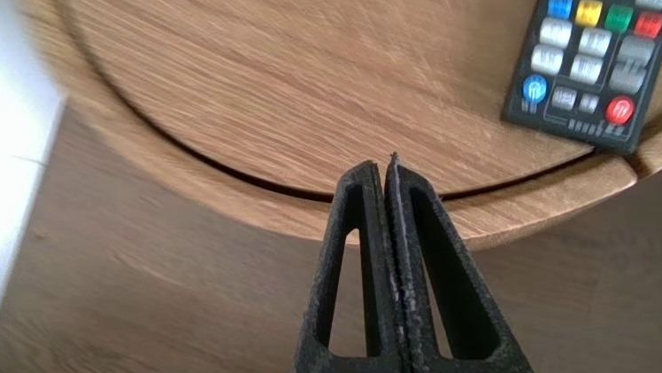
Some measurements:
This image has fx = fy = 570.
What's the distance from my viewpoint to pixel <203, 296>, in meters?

about 0.822 m

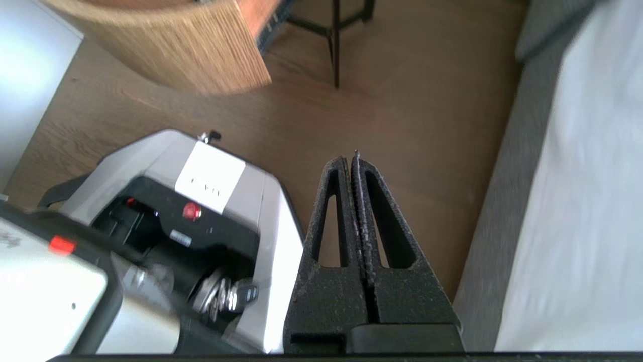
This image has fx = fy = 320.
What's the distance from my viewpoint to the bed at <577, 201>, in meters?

about 0.406 m

